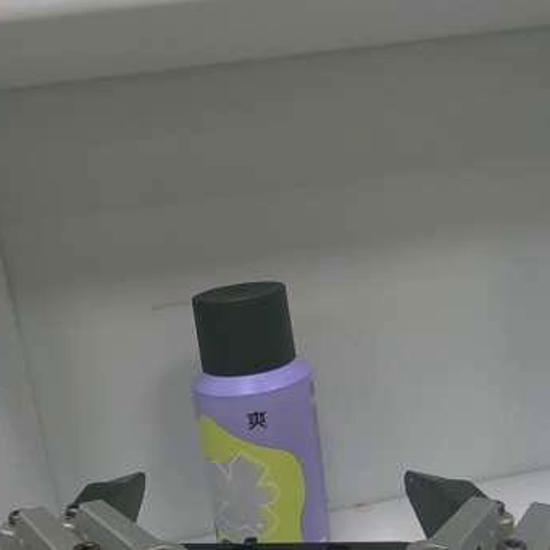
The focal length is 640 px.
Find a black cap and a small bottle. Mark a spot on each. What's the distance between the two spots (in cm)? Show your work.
Black cap: pixel (244, 325), depth ≈ 21.7 cm
Small bottle: pixel (254, 389), depth ≈ 21.7 cm
Difference in the image plane ≈ 2.2 cm
Depth difference = 21.7 - 21.7 = 0.0 cm
Straight-line distance = sqrt(difference in the image plane^2 + depth difference^2) = sqrt(2.2^2 + 0.0^2) = 2.2 cm
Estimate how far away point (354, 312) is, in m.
0.29
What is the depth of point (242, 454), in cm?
22.1
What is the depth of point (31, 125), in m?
0.25
